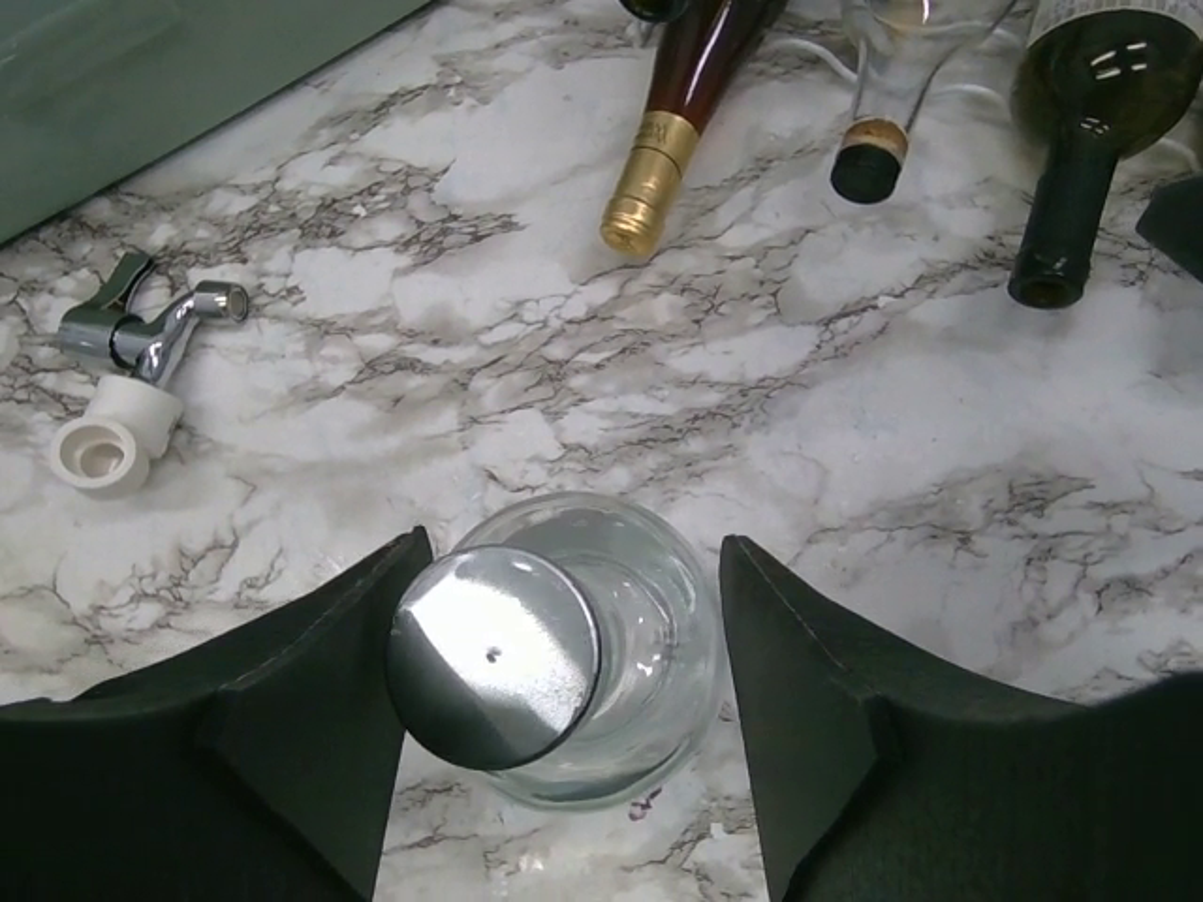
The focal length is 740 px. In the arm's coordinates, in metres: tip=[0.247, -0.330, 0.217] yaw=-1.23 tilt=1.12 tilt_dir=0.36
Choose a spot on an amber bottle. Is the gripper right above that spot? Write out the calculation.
Amber bottle: pixel (711, 38)
Spot straight below the gripper: (611, 605)
Offset right in the picture ≈ 0.051 m
Offset up in the picture ≈ 0.261 m
Picture right, in the arm's axes = (cos(yaw), sin(yaw)) = (cos(-1.23), sin(-1.23)) = (0.334, -0.942)
Picture up, in the arm's axes = (-sin(yaw), cos(yaw)) = (0.942, 0.334)
Move = offset right × picture right + offset up × picture up = 0.051 × (0.334, -0.942) + 0.261 × (0.942, 0.334) = (0.263, 0.039) m
New position = tip + move = (0.247, -0.330) + (0.263, 0.039) = (0.510, -0.291) m
Distance to move = √(0.263² + 0.039²) = 0.266 m
Lined up (within 0.02 m)? 0.266 ≥ 0.02, so no
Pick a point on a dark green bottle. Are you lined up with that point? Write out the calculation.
Dark green bottle: pixel (1109, 76)
Spot straight below the gripper: (611, 605)
Offset right in the picture ≈ 0.222 m
Offset up in the picture ≈ 0.222 m
Picture right, in the arm's axes = (cos(yaw), sin(yaw)) = (cos(-1.23), sin(-1.23)) = (0.334, -0.942)
Picture up, in the arm's axes = (-sin(yaw), cos(yaw)) = (0.942, 0.334)
Move = offset right × picture right + offset up × picture up = 0.222 × (0.334, -0.942) + 0.222 × (0.942, 0.334) = (0.283, -0.135) m
New position = tip + move = (0.247, -0.330) + (0.283, -0.135) = (0.530, -0.465) m
Distance to move = √(0.283² + (-0.135)²) = 0.314 m
Lined up (within 0.02 m)? 0.314 ≥ 0.02, so no
